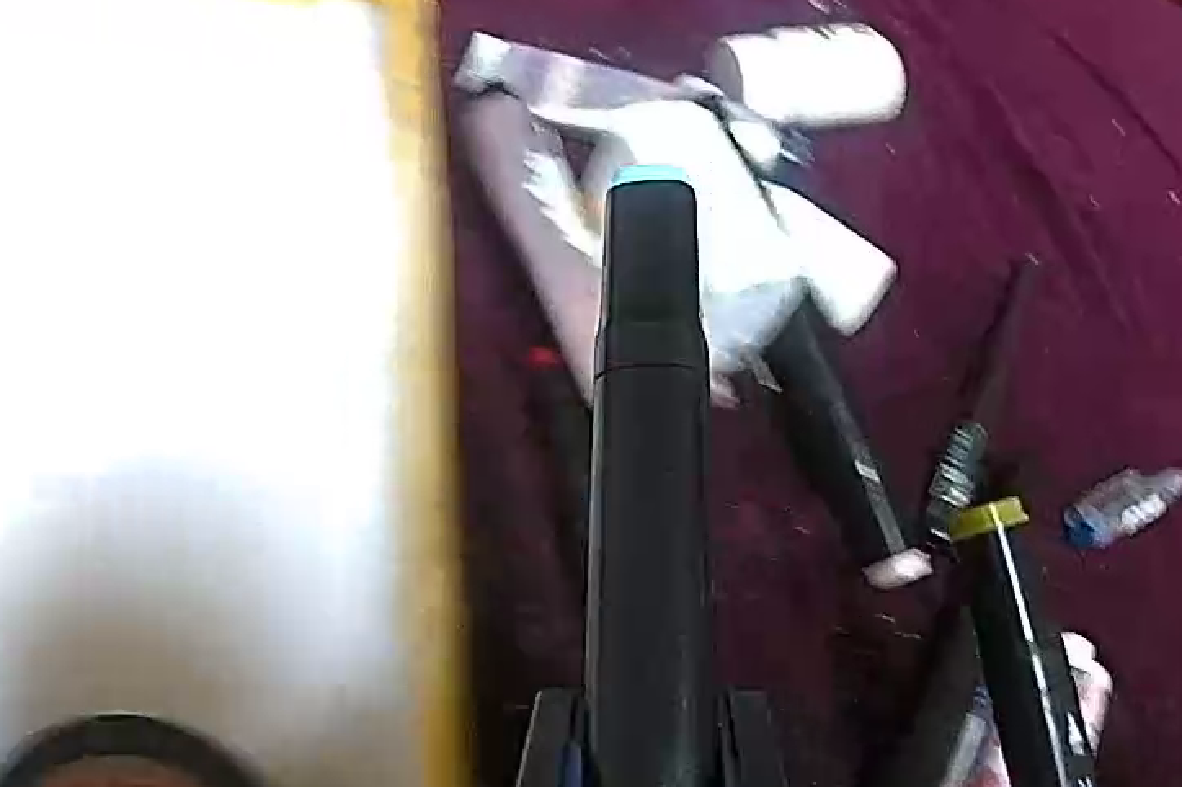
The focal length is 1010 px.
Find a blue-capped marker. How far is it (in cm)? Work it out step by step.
Position in the image: (647, 529)
Endpoints: (580, 731), (723, 729)
Apparent size = sqrt((723 - 580)**2 + (731 - 729)**2) = 143 px
True size ~ 1.7 cm
Depth = focal length * true size / apparent size = 1010 * 1.7 / 143 = 12.0 cm
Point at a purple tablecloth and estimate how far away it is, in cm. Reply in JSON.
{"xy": [1150, 268], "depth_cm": 39.7}
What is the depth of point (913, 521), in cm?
26.9
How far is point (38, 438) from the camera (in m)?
0.180
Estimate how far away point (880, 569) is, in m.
0.244
